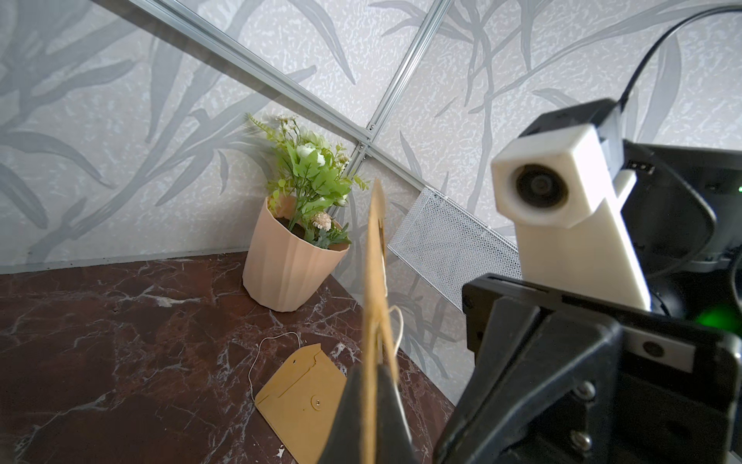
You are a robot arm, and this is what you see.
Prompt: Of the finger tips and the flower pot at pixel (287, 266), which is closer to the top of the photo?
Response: the flower pot at pixel (287, 266)

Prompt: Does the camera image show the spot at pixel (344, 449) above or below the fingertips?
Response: below

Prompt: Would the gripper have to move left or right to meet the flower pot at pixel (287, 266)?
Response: left

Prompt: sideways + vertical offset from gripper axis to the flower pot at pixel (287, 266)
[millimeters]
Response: left 157 millimeters, down 194 millimeters

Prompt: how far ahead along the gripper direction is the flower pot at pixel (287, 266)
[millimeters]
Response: ~354 millimeters

